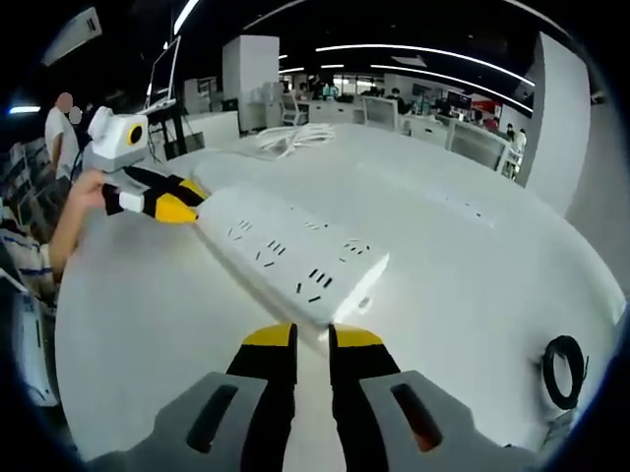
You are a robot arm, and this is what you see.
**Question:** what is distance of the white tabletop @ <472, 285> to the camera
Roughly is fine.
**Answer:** About 18 centimeters.

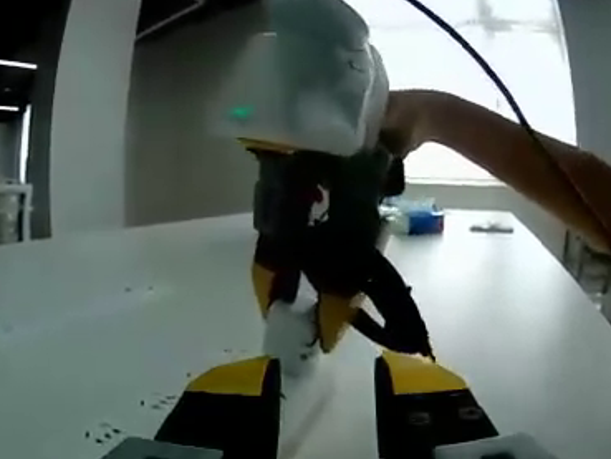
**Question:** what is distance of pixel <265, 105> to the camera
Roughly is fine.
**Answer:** About 13 centimeters.

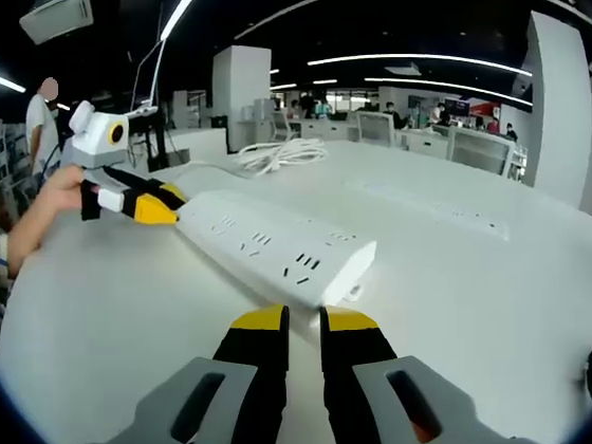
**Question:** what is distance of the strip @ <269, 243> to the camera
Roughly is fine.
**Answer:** About 17 centimeters.

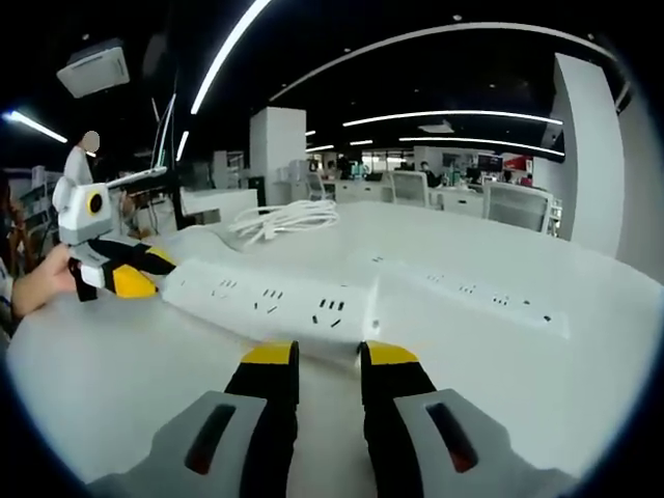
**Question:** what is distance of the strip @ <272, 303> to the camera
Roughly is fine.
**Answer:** About 16 centimeters.

